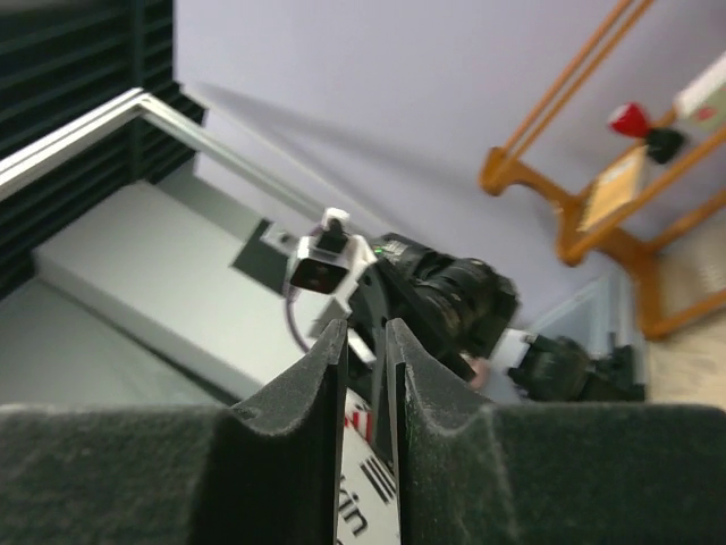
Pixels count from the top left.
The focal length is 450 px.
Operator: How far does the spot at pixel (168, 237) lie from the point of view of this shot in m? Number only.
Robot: 4.1
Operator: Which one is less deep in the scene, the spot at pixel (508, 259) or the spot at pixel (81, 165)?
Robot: spot at pixel (508, 259)
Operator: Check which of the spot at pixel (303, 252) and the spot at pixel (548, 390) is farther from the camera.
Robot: spot at pixel (548, 390)
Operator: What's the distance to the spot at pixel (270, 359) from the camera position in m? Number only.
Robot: 4.0
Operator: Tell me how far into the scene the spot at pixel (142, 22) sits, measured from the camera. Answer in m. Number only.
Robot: 3.2
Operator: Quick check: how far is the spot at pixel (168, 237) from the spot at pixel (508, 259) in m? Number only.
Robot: 3.9
